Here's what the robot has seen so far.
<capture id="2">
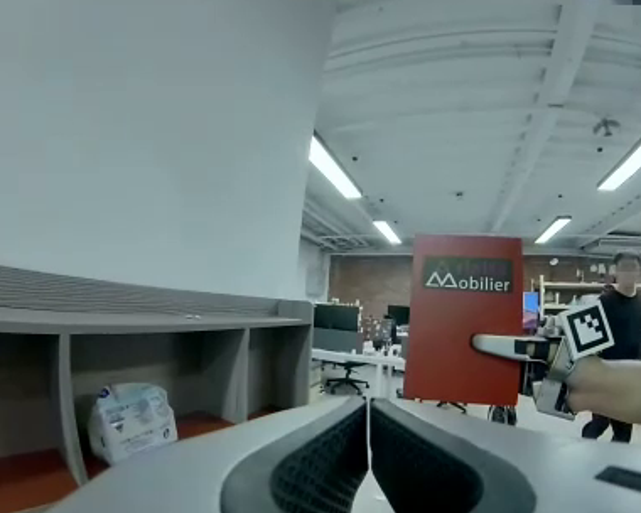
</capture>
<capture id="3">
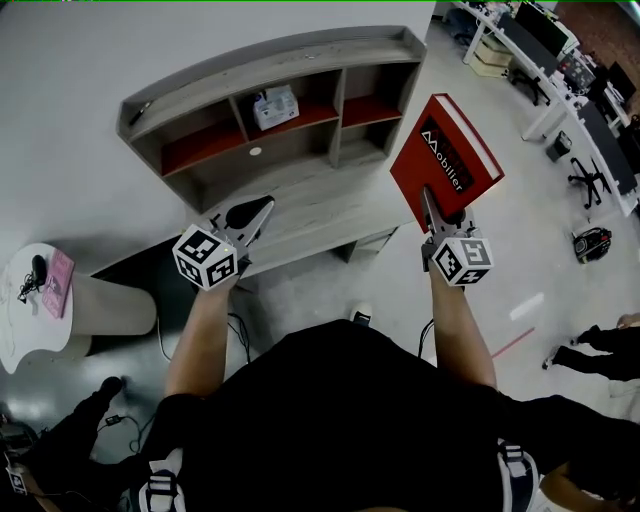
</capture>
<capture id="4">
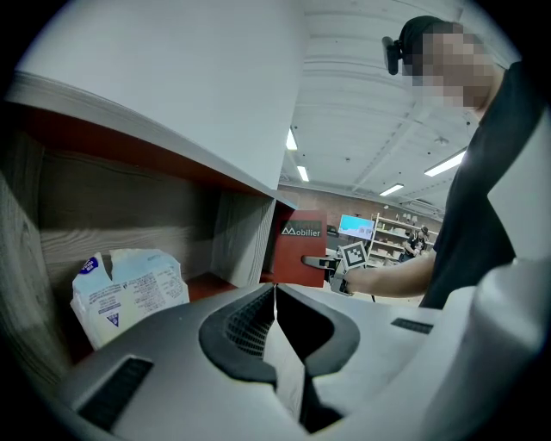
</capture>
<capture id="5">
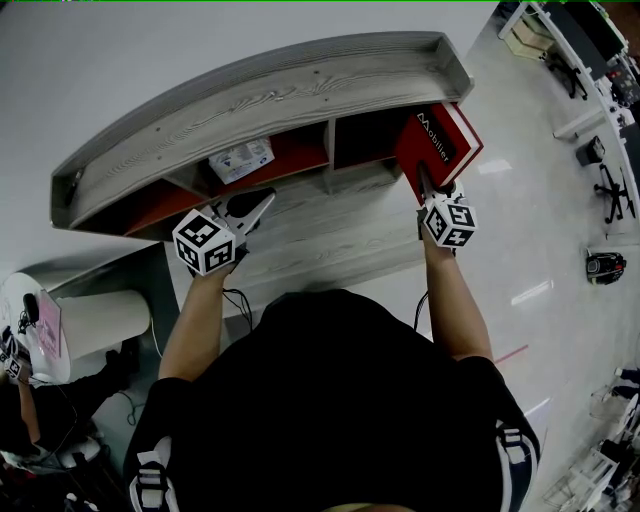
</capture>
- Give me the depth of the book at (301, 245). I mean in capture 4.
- Around 16.7 inches.
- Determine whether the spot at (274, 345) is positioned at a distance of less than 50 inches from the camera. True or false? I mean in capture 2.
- True.
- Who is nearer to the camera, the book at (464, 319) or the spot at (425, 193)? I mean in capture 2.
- The book at (464, 319).
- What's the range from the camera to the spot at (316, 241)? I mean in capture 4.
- Around 16.2 inches.
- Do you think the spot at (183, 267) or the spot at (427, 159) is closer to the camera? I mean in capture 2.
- The spot at (183, 267).
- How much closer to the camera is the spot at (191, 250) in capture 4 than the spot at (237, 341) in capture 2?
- 10.2 inches.
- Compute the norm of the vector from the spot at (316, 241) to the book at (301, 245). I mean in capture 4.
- Around 1.9 inches.
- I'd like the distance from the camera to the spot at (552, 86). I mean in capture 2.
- Around 42.6 inches.
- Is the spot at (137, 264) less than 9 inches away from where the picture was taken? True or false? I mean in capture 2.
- False.
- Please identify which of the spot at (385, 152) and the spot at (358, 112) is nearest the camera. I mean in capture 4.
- The spot at (358, 112).
